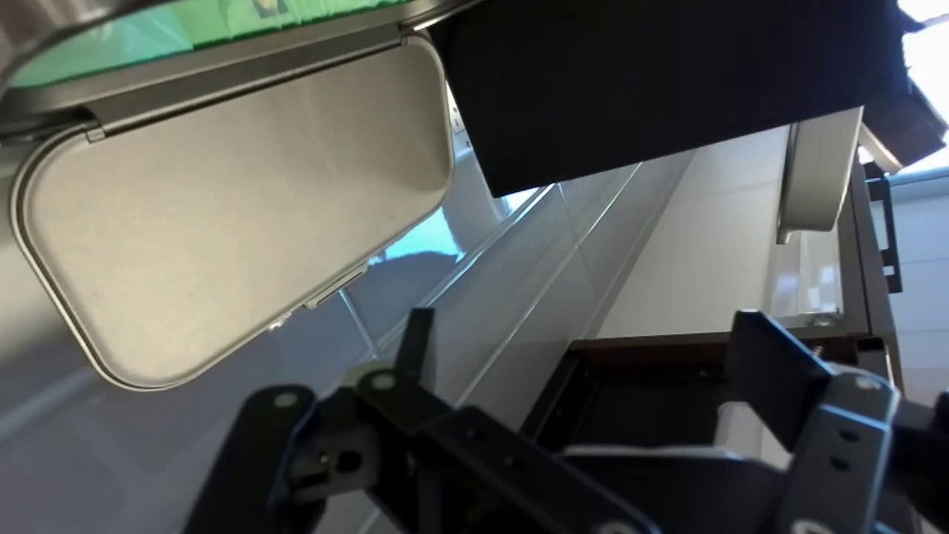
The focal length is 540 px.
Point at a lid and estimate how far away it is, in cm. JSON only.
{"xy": [202, 216], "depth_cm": 23.0}
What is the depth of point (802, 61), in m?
0.252
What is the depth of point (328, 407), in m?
0.112
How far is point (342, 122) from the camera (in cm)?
28.3
